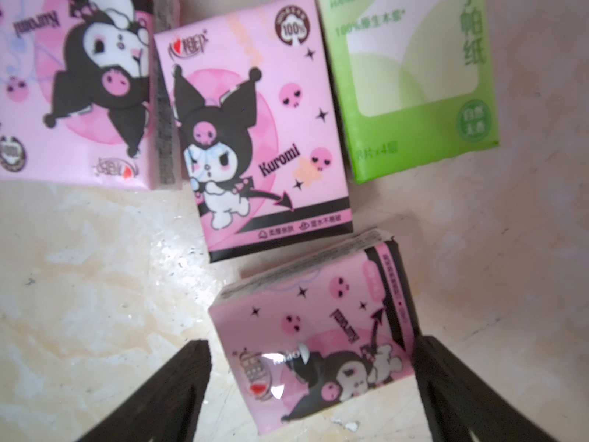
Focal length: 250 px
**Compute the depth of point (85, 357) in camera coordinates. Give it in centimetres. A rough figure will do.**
12 cm, roughly.

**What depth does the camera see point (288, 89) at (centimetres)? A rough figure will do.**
Around 8 cm.

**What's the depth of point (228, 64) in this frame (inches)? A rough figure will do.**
It's 3 in away.

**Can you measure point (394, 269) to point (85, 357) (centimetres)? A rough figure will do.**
I get 15 cm.

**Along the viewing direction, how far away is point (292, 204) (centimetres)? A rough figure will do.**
It's 9 cm away.

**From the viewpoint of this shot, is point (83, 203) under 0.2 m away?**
Yes

